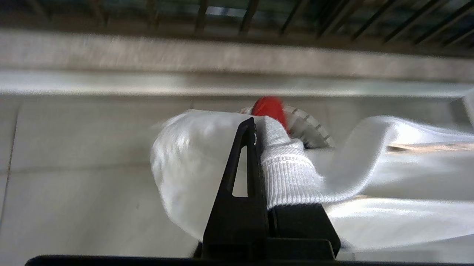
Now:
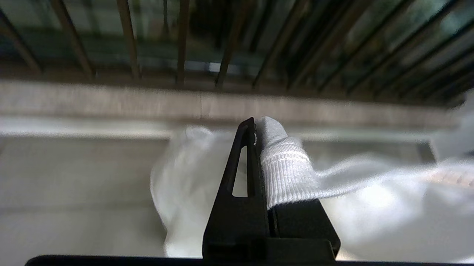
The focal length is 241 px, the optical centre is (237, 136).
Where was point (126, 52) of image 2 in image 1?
out of view
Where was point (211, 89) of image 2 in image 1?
[234, 38]
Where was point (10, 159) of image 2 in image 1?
[29, 117]
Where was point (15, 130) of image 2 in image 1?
[29, 87]
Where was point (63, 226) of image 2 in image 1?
[89, 184]
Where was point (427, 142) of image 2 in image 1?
[461, 98]
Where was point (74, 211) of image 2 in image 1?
[98, 169]
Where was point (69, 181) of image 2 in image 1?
[90, 140]
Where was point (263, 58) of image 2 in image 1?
[294, 0]
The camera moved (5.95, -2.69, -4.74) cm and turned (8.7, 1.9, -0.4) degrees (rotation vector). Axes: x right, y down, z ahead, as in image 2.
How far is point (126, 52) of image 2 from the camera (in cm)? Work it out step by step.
Same point in image 1: out of view, so can't triangulate
Estimated depth: about 72.2 cm
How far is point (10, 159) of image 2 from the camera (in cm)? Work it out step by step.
Same point in image 1: (29, 117)
Lens distortion: small
Without the rotation = (29, 117) rotated by (-8.7, -1.9, 0.4) degrees = (15, 152)
Disparity in y = 152 - 159 = -7 px, too small to triangulate
Estimated depth: about 85.3 cm
